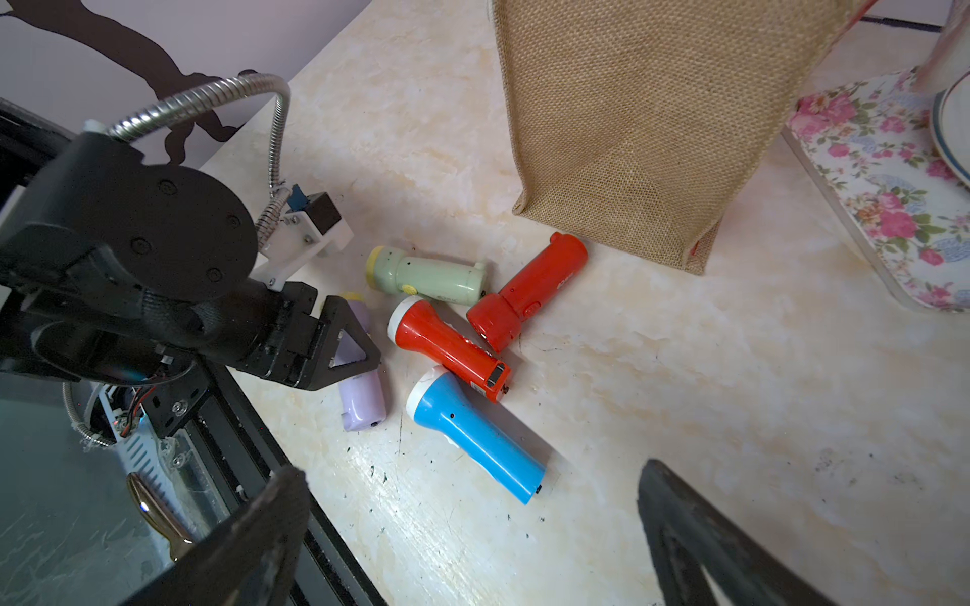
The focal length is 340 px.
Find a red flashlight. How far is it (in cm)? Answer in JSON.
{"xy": [496, 316], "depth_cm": 29.4}
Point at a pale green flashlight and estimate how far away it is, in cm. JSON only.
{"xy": [452, 283], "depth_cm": 32.4}
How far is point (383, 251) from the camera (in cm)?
34.6
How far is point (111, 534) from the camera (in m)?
0.338
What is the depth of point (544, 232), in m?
0.362
